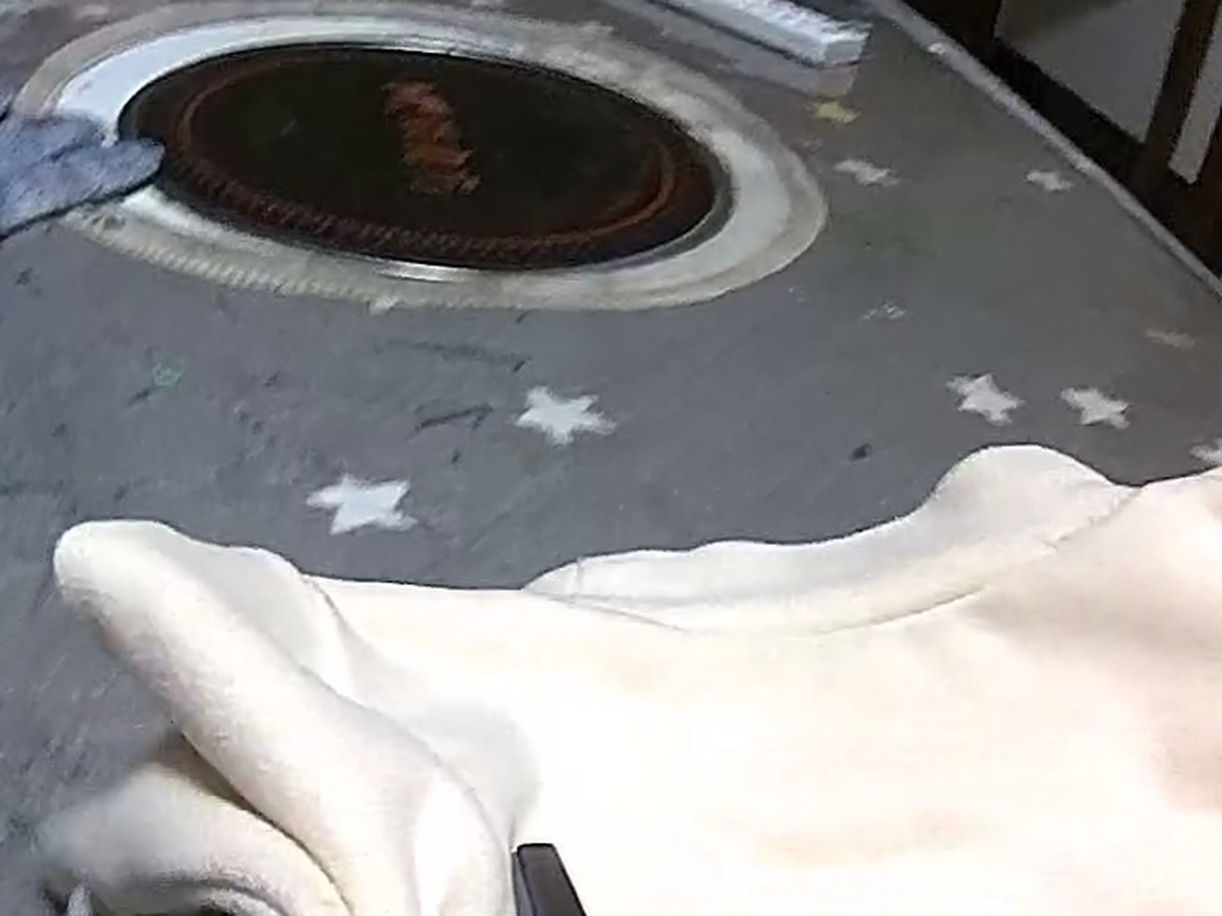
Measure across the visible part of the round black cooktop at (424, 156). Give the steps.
Real size ≈ 23.4 cm
Opposite edges: (127, 110), (721, 203)
Size in the image = √((721 - 127)² + (203 - 110)²) = 601 px
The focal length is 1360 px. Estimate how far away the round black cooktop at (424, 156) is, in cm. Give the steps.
Depth = focal length × real size / size in the image = 1360 × 23.4 / 601 = 53.0 cm
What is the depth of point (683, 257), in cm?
44.8
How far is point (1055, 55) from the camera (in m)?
2.672
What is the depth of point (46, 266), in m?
0.391
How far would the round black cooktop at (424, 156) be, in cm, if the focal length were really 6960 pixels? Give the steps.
Depth = focal length × real size / size in the image = 6960 × 23.4 / 601 = 271.0 cm
